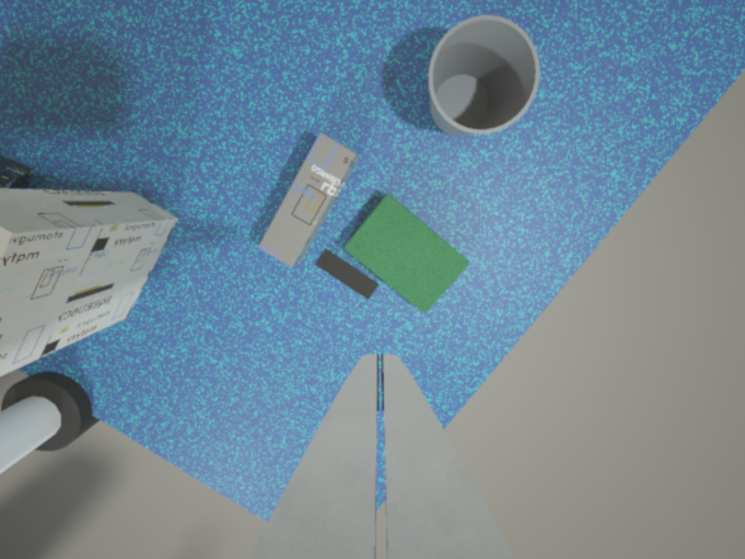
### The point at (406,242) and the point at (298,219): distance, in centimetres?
Approx. 10.5 centimetres

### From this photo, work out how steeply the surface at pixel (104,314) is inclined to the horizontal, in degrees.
Approx. 90 deg

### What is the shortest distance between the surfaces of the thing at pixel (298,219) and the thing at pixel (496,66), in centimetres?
Approx. 7.6 centimetres

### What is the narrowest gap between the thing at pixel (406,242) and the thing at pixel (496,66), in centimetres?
Approx. 7.7 centimetres

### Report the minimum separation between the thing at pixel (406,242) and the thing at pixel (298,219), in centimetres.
Approx. 3.2 centimetres

